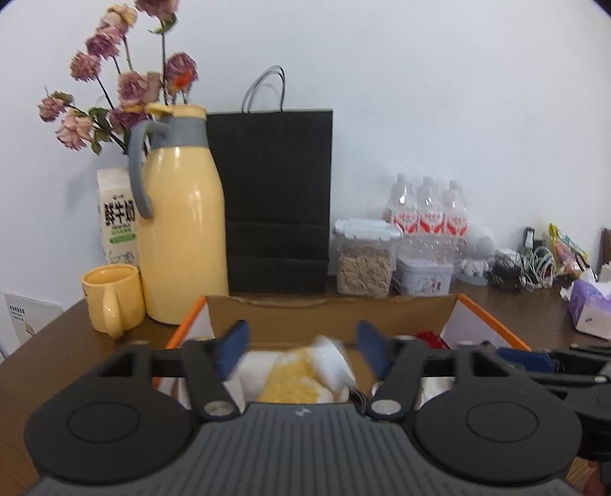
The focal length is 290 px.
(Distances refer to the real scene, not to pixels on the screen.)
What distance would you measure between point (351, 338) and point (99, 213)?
0.46 m

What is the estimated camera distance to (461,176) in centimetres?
57.9

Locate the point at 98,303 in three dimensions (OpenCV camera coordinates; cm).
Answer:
(-28.0, 6.5, 31.2)

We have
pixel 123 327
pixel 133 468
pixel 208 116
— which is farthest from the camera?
pixel 208 116

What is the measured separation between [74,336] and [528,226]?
3.370ft

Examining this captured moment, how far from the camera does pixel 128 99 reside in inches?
13.19

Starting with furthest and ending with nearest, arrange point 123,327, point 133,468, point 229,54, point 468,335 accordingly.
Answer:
point 229,54 → point 123,327 → point 468,335 → point 133,468

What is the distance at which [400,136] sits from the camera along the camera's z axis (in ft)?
1.83

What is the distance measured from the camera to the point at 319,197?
47.6cm

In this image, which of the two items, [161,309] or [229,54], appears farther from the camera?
[229,54]

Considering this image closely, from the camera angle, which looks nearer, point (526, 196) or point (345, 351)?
point (345, 351)

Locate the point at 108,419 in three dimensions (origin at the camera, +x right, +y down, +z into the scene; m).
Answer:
(-0.045, 0.038, 0.046)

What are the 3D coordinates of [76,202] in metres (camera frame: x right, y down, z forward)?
(-0.617, -0.143, 0.582)

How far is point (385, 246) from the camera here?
18.82 inches

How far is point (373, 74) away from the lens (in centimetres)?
52.0

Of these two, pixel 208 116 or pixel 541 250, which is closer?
pixel 208 116

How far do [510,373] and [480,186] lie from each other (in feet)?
2.19

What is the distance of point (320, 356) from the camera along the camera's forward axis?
21.7cm

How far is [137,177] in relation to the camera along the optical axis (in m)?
0.29

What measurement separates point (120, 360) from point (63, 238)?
0.83m

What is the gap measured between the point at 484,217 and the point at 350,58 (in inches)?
19.34

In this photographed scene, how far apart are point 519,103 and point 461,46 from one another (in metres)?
0.22

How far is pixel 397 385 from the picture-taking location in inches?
2.72
